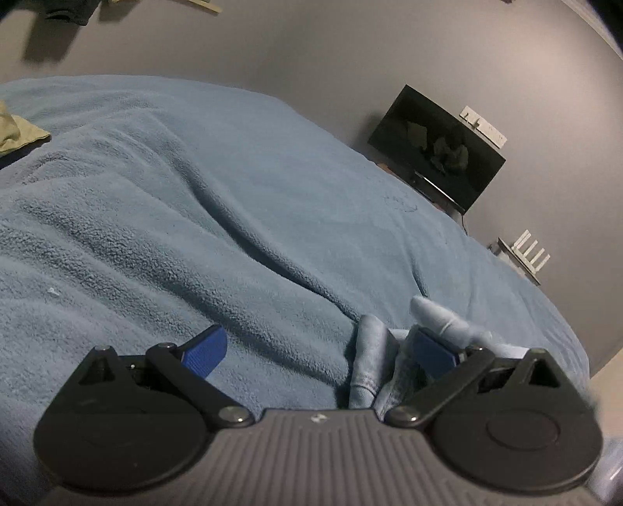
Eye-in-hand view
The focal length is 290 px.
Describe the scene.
A gripper with two dark jaws and blue pads reaches over a rumpled, fuzzy blue blanket, with a bunched light-blue cloth near the jaws. In the background, a switched-off TV stands near a grey wall, with a device with white antennas to its right. The view is tilted, and a bit of yellow cloth shows at the left edge.
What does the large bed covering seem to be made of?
Soft, fuzzy fleece-like fabric
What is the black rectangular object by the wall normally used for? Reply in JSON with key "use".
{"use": "watching shows and videos"}
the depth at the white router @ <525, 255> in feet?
6.0
